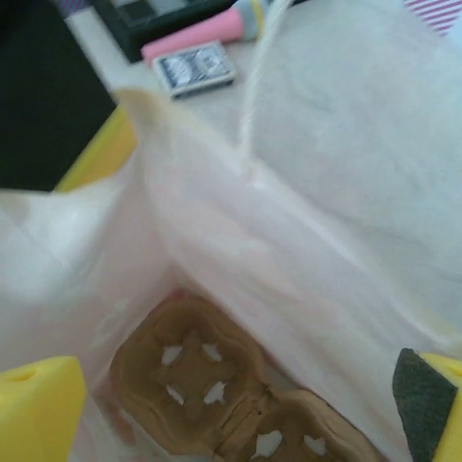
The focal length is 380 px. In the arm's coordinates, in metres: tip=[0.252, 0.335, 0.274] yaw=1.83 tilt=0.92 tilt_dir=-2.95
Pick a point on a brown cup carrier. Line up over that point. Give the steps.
Brown cup carrier: at (221, 386)
Spot straight below the gripper: (215, 406)
Offset right in the image ≈ 0.005 m
Offset up in the image ≈ 0.016 m
Image right, in the arm's axes = (cos(yaw), sin(yaw)) = (cos(1.83), sin(1.83)) = (-0.256, 0.967)
Image up, in the arm's axes = (-sin(yaw), cos(yaw)) = (-0.967, -0.256)
Move = offset right × image right + offset up × image up = 0.005 × (-0.256, 0.967) + 0.016 × (-0.967, -0.256) = (-0.017, 0.001) m
Target = tip + move = (0.252, 0.335) + (-0.017, 0.001) = (0.235, 0.336) m
Length of the move = √((-0.017)² + 0.001²) = 0.017 m
Lined up before the move (within 0.02 m)? 0.017 < 0.02, so yes
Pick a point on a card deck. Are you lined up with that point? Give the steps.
Card deck: at (193, 67)
Spot straight below the gripper: (215, 406)
Offset right in the image ≈ -0.036 m
Offset up in the image ≈ 0.382 m
Image right, in the arm's axes = (cos(yaw), sin(yaw)) = (cos(1.83), sin(1.83)) = (-0.256, 0.967)
Image up, in the arm's axes = (-sin(yaw), cos(yaw)) = (-0.967, -0.256)
Move = offset right × image right + offset up × image up = -0.036 × (-0.256, 0.967) + 0.382 × (-0.967, -0.256) = (-0.360, -0.133) m
Target = tip + move = (0.252, 0.335) + (-0.360, -0.133) = (-0.108, 0.202) m
Length of the move = √((-0.360)² + (-0.133)²) = 0.384 m
Lined up (within 0.02 m)? 0.384 ≥ 0.02, so no
